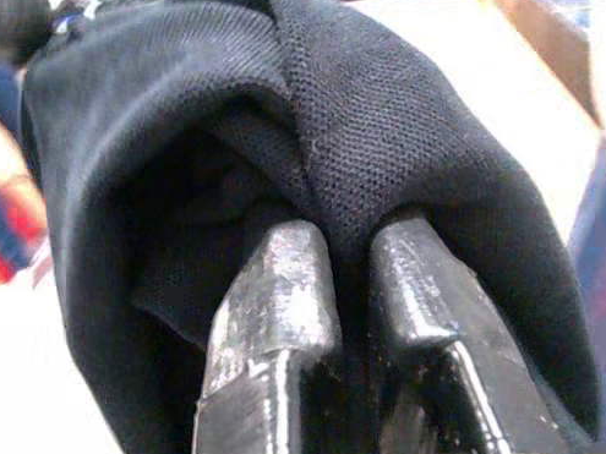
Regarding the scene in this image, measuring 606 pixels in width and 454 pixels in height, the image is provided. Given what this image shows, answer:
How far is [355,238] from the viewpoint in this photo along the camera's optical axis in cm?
7.5

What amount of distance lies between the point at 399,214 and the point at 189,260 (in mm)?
41

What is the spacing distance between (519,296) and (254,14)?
72mm

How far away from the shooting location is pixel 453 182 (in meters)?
0.079

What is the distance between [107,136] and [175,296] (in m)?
0.032

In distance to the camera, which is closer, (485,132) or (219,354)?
(219,354)

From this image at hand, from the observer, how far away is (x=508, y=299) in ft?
0.307

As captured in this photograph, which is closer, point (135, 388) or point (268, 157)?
point (268, 157)

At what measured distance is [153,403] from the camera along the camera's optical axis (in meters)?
0.106

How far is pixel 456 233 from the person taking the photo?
0.085 m

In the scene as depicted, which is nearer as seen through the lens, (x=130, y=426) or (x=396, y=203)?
(x=396, y=203)

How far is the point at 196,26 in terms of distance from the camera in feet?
0.292

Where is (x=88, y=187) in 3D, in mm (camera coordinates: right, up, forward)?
(-37, 7, 85)

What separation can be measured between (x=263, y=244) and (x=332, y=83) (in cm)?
3.0

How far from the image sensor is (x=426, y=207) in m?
0.082

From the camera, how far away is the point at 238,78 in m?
0.077

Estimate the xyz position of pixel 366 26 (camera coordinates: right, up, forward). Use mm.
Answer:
(12, 39, 95)

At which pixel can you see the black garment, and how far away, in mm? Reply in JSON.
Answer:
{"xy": [399, 118], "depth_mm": 80}
